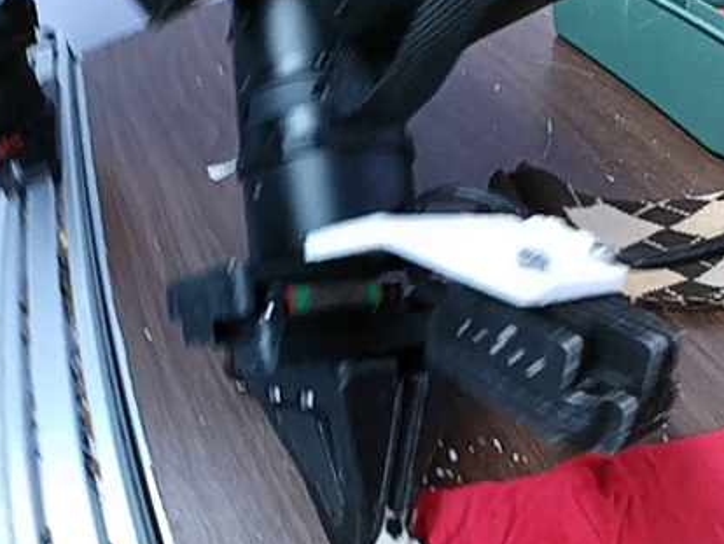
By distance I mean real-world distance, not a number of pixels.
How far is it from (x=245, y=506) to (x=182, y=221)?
188mm

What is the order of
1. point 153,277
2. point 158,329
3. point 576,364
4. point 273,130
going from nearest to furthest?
point 576,364 < point 273,130 < point 158,329 < point 153,277

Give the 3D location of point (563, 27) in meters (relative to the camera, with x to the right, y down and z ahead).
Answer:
(0.164, -0.197, 0.433)

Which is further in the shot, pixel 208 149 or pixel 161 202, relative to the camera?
pixel 208 149

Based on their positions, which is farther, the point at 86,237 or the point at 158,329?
the point at 86,237

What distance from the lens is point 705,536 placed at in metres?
0.177

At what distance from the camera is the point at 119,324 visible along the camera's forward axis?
0.294 meters

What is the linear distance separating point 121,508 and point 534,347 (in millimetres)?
195

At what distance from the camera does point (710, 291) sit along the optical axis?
0.818 feet

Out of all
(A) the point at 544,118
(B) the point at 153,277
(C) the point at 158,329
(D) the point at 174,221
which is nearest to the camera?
(C) the point at 158,329

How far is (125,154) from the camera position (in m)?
0.410

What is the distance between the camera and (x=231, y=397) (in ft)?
0.839

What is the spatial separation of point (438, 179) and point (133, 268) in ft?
0.604

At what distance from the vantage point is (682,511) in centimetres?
18.6

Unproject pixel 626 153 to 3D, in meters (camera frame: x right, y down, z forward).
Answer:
(0.166, -0.074, 0.342)

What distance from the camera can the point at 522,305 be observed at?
113mm

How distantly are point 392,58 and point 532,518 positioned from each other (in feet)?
0.531

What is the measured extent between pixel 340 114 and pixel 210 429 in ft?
0.493

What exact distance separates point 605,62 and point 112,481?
0.417m

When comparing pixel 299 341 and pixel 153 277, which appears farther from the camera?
pixel 153 277

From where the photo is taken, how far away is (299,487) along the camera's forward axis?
223 millimetres

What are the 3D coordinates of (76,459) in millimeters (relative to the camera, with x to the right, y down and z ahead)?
(-130, 85, 239)

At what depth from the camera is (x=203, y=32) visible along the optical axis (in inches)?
21.90
